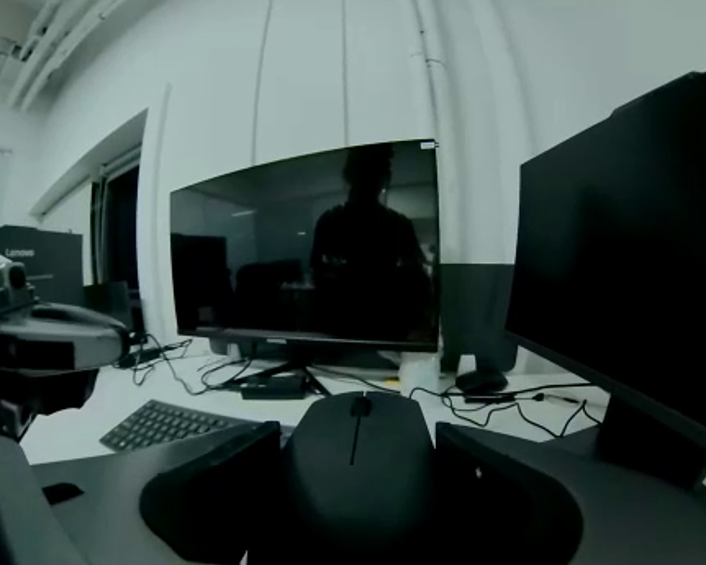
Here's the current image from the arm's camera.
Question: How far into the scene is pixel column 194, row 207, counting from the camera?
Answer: ~51.4 cm.

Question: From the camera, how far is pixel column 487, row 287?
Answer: ~47.5 cm.

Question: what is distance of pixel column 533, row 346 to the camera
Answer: ~32.9 cm.

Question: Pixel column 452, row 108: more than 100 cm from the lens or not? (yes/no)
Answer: No.

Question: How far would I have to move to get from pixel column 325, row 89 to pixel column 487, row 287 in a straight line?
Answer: ~73.5 cm.

